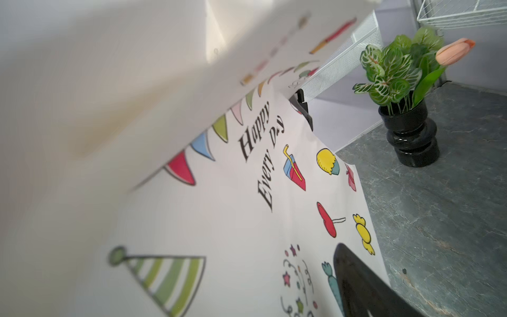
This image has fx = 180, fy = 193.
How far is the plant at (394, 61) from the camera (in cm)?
38.0
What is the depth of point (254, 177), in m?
0.108
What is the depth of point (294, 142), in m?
0.186
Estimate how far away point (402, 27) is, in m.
0.580
